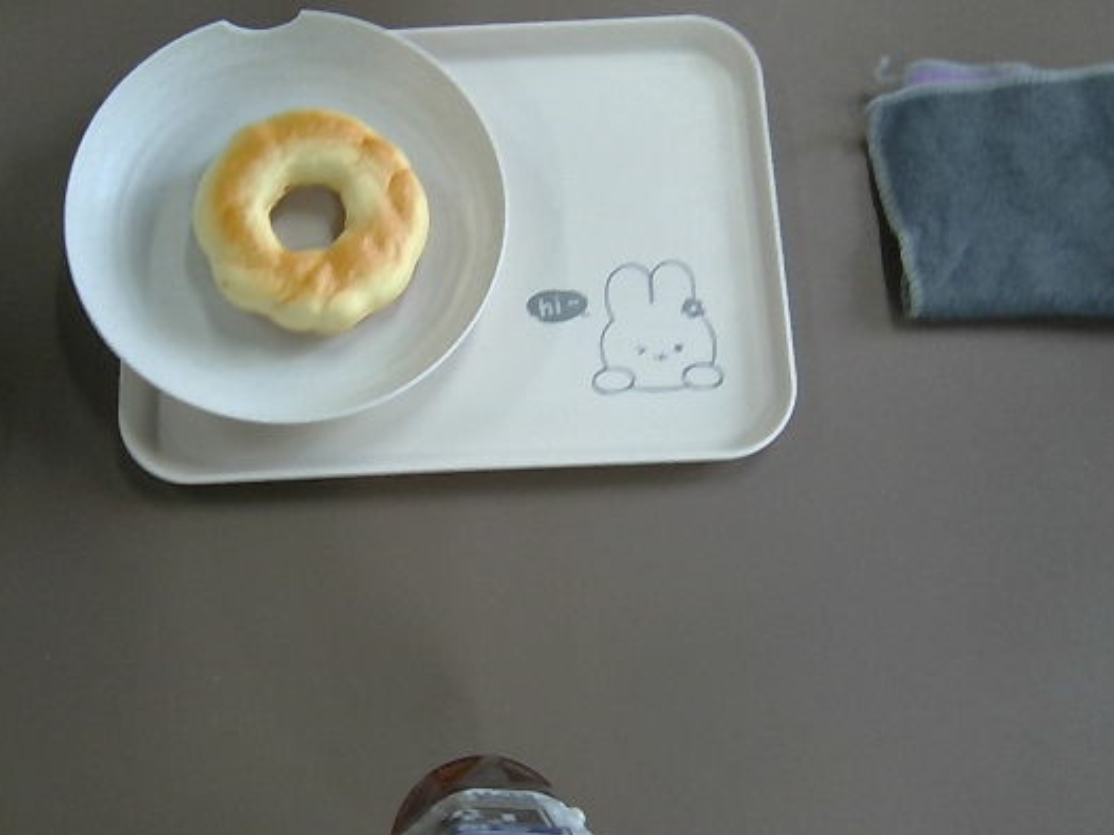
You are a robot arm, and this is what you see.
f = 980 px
[request] Is the doughnut more than 3 in in width?
[reply] Yes
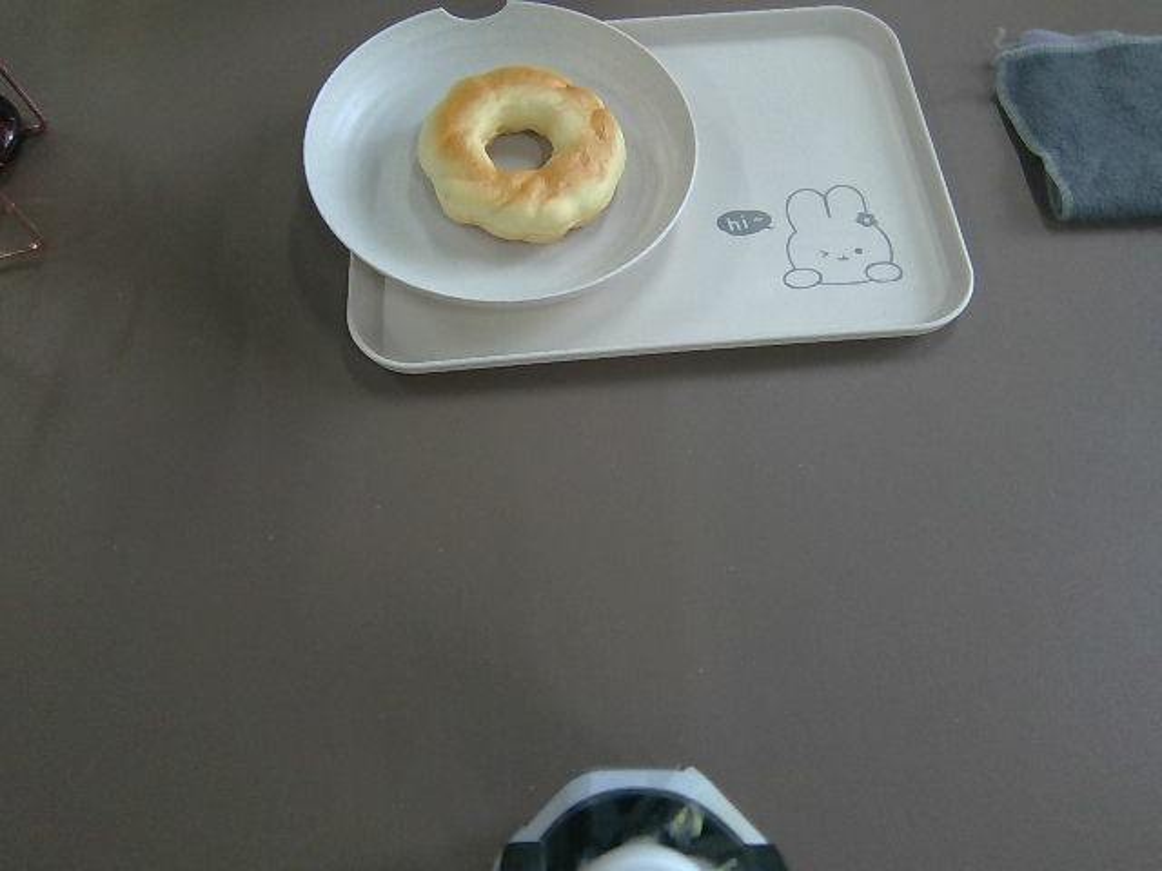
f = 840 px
[request] Is the grey drawing at (x=837, y=245) more than 4 in in width?
[reply] No
